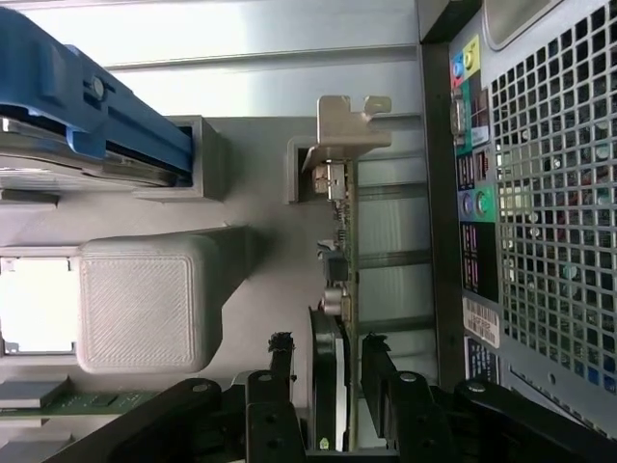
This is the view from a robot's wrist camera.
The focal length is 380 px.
The camera sees the surface at (370, 318) at a depth of 22.8 cm.
For the surface at (445, 423) versus the surface at (211, 155), closer to the camera is the surface at (445, 423).
Of the surface at (34, 79) and the surface at (301, 96), the one nearer the lens is the surface at (34, 79).
The vector from the surface at (17, 268) to the surface at (445, 423) has a length of 22.1 cm.
From the lens, the surface at (17, 268) is about 20.0 cm away.
The range from the camera to the surface at (381, 80) is 21.8 cm.
The Euclidean distance from the surface at (211, 155) to the surface at (301, 96) measures 6.6 cm.
